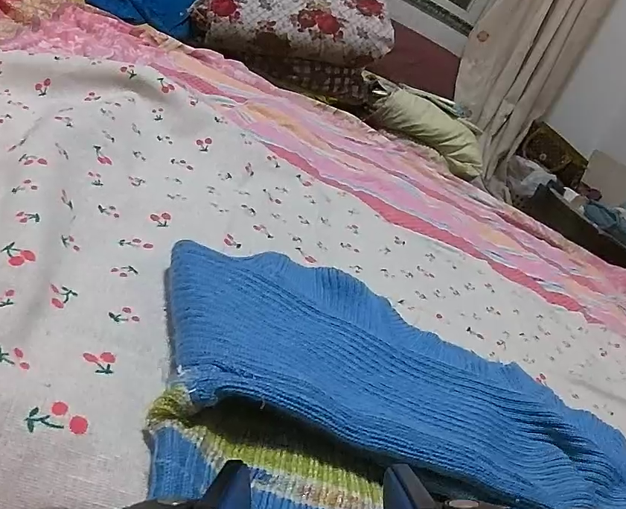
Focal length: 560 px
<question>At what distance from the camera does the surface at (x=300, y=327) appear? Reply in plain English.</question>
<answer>Depth: 23.9 cm.</answer>
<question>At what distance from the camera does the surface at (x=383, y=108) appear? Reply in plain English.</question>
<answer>Depth: 166.8 cm.</answer>
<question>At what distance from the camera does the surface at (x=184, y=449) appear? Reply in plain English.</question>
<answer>Depth: 15.7 cm.</answer>
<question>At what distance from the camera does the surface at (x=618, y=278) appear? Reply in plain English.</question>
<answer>Depth: 121.6 cm.</answer>
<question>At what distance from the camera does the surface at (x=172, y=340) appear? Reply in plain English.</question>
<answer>Depth: 22.4 cm.</answer>
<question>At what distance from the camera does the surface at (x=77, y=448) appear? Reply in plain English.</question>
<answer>Depth: 14.6 cm.</answer>
